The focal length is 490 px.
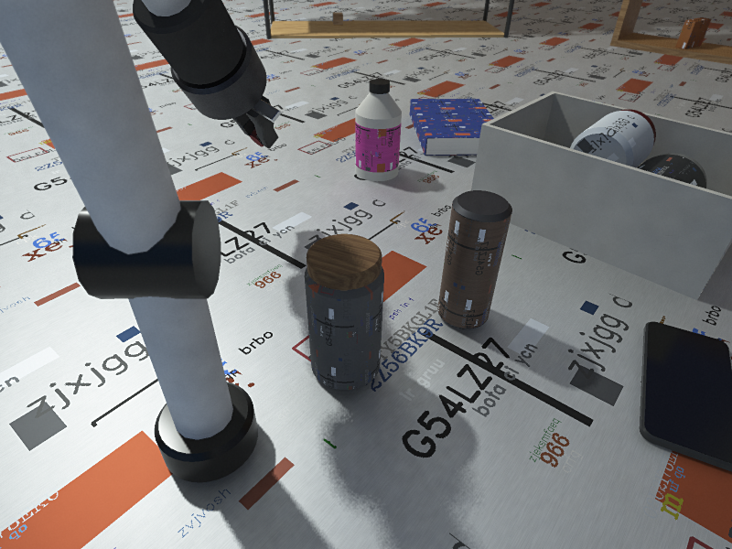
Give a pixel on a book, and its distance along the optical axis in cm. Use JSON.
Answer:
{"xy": [448, 124], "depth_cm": 86.8}

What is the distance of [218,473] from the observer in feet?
1.166

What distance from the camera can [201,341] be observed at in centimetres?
30.5

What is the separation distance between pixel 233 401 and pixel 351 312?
0.116m

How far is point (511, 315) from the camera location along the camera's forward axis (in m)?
0.515

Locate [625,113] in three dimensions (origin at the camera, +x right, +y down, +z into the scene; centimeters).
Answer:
(33.2, -20.5, 62.2)

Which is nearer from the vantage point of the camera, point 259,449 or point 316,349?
point 259,449

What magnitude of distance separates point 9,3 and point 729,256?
0.730 m

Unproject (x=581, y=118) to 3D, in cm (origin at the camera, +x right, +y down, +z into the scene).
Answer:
(32.2, -23.3, 72.6)

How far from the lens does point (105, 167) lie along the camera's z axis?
211mm

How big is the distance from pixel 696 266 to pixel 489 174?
0.263 meters

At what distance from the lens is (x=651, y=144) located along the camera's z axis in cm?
62.3

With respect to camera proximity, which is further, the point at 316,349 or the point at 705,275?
the point at 705,275

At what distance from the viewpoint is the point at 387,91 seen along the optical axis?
27.50 inches

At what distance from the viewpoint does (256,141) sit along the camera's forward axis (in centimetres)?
59.7

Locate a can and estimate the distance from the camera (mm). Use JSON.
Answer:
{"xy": [473, 257], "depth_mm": 438}

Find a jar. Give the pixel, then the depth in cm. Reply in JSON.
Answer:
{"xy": [344, 309], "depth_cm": 36.8}

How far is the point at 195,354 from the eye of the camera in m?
0.305

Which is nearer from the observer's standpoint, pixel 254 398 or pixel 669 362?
pixel 254 398

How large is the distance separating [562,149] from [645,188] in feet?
0.328
